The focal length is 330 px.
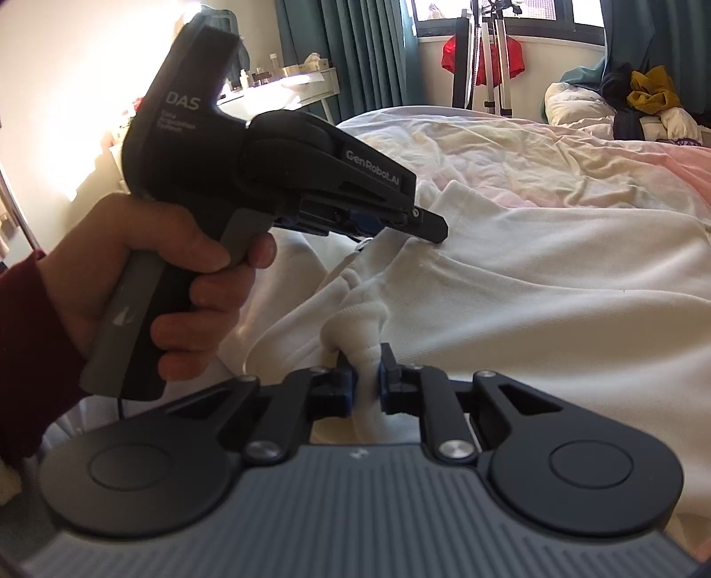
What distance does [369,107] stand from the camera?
177.5 cm

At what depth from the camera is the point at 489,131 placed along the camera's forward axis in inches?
20.78

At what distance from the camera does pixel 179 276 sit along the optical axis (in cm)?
13.8

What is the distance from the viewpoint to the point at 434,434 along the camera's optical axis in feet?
0.202

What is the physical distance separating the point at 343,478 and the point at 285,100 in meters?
1.675

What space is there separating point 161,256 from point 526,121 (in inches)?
26.61

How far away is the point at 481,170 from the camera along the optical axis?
17.67 inches

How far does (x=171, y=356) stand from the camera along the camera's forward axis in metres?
0.139

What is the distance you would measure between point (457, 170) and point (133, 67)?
5.101ft

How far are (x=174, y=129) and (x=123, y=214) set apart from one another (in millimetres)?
44

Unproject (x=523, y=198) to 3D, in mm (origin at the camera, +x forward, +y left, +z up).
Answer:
(381, -210, 101)

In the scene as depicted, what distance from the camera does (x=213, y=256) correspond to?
0.136m

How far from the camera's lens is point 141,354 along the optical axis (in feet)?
0.427

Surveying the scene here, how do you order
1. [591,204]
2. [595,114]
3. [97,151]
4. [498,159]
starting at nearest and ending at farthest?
[591,204] → [498,159] → [595,114] → [97,151]

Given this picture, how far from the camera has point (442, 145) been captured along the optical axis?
0.516 metres

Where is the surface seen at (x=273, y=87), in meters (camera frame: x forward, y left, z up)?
(1.338, 0.415, 0.890)

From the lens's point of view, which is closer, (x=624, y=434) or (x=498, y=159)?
(x=624, y=434)

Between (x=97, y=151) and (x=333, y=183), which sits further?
(x=97, y=151)

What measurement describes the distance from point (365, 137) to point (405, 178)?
1.538 feet

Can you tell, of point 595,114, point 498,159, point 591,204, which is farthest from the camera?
point 595,114

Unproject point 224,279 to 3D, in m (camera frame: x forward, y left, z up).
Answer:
(0.149, 0.066, -0.001)

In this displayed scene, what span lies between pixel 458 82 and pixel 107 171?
151.2 cm
